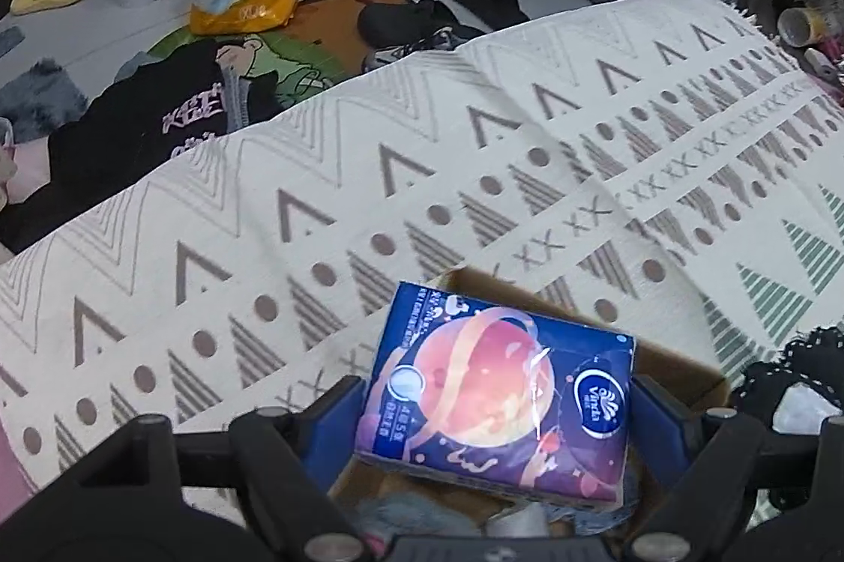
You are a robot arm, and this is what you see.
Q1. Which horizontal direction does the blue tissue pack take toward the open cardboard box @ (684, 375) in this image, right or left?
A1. right

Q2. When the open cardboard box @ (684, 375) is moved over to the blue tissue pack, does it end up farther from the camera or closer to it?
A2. closer

